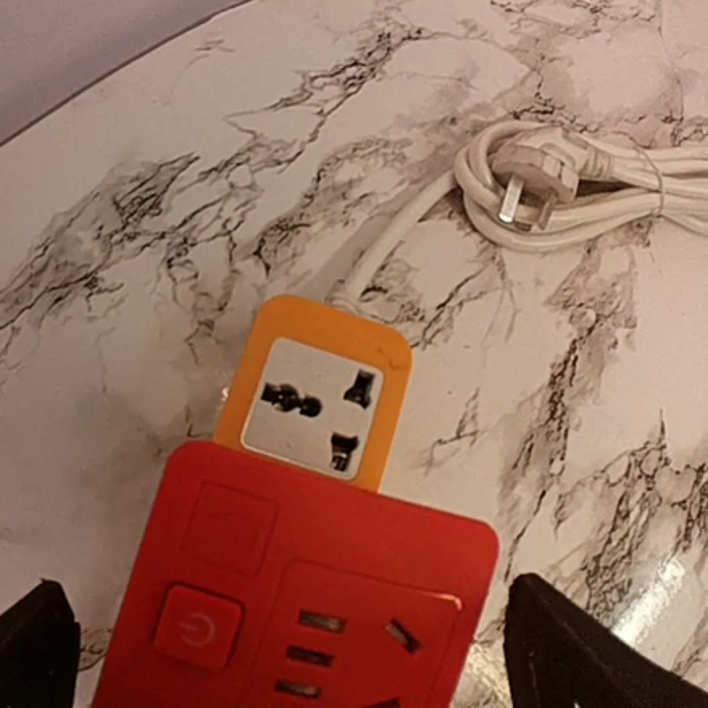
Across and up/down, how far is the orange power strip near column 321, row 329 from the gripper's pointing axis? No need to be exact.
Right 1 cm / up 2 cm.
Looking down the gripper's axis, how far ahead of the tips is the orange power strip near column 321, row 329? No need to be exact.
8 cm.
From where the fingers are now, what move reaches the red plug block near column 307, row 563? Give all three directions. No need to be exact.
Right 0 cm / up 2 cm / back 0 cm.
